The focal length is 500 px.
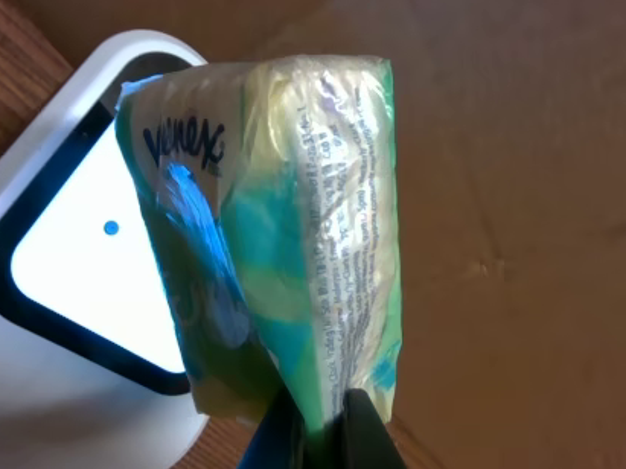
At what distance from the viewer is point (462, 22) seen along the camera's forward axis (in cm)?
17.0

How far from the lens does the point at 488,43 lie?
6.75 inches

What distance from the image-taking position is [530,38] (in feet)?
0.546

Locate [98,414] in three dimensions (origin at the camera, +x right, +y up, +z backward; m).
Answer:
(-0.057, -0.048, -0.133)

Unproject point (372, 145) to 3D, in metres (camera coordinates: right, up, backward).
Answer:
(0.009, 0.014, -0.077)

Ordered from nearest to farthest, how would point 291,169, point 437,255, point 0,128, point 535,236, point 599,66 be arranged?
point 291,169
point 599,66
point 0,128
point 535,236
point 437,255

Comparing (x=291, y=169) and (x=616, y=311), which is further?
(x=616, y=311)

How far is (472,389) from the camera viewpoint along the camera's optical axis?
1.014ft

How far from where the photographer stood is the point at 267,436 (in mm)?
72

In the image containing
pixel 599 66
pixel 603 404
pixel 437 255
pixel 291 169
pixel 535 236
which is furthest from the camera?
pixel 603 404

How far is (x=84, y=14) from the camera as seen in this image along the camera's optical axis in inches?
8.17

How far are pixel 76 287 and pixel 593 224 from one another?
198 millimetres

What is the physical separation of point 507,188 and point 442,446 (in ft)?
0.794

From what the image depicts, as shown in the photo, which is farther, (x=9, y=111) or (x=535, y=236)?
(x=535, y=236)

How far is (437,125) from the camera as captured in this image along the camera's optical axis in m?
0.198

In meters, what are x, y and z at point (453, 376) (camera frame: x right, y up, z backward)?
(0.088, -0.089, -0.306)

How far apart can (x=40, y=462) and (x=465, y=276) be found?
192 mm

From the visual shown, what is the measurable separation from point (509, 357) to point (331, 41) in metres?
0.201

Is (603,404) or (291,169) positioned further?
(603,404)

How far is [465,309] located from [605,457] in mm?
166

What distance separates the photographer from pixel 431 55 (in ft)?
0.591

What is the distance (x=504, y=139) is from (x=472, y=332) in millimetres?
124

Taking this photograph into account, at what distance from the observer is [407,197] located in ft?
0.738
